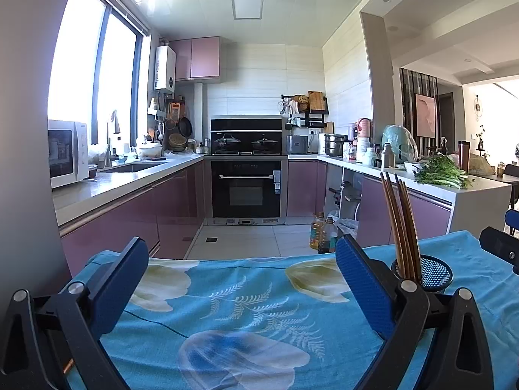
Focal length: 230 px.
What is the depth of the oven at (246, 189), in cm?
254.2
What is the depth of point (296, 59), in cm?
288.0
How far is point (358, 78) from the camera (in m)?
1.950
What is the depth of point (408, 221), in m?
0.249
